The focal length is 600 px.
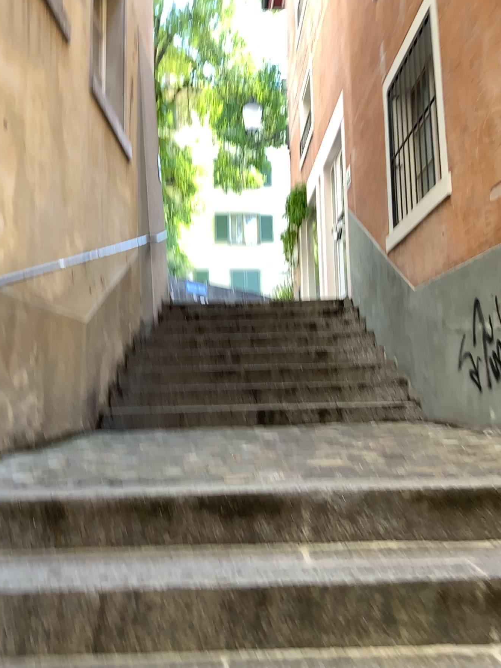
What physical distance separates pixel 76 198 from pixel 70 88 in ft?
2.34

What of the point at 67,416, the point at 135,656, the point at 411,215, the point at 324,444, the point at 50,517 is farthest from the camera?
the point at 411,215

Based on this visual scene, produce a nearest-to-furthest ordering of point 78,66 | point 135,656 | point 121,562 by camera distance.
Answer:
point 135,656, point 121,562, point 78,66

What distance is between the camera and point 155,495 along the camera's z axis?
1.70 metres

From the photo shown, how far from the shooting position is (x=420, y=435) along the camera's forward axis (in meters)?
2.83

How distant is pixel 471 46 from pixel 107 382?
336cm

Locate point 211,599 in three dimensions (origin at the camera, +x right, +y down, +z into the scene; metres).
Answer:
(-0.09, 0.61, 1.37)

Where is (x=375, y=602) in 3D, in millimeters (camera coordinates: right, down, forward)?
(286, 615, 1379)

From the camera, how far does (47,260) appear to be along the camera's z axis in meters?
3.38

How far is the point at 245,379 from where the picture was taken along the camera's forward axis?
4947 mm

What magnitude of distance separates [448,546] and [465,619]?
9.5 inches

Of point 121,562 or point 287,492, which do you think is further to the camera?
point 287,492

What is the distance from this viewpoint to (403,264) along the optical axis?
485 cm

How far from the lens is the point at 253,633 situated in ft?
4.49

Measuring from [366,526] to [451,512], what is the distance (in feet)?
0.84

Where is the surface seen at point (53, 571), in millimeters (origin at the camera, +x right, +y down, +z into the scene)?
(-484, 583, 1471)

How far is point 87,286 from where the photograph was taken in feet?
13.8

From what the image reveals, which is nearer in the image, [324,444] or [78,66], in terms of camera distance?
[324,444]

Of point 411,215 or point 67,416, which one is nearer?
point 67,416

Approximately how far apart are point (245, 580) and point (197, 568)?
0.14m

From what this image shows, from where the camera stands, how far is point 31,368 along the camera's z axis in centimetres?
303

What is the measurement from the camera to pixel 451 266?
12.1 ft

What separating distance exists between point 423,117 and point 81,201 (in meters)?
2.58
